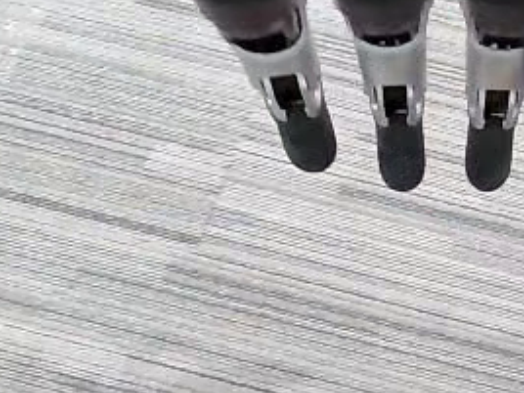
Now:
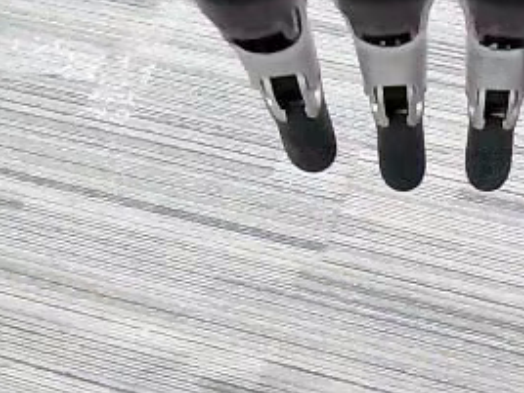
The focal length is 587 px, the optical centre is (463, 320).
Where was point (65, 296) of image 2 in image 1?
out of view
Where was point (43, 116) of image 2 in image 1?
out of view
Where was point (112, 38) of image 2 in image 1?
out of view
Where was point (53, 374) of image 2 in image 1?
out of view
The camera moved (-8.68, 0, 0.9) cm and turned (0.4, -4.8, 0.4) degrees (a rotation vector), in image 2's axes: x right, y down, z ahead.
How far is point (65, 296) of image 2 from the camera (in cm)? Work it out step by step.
Match in image 1: out of view, so can't triangulate
Estimated depth ≈ 68.9 cm
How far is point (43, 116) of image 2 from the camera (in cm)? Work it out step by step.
Match in image 1: out of view, so can't triangulate
Estimated depth ≈ 77.8 cm
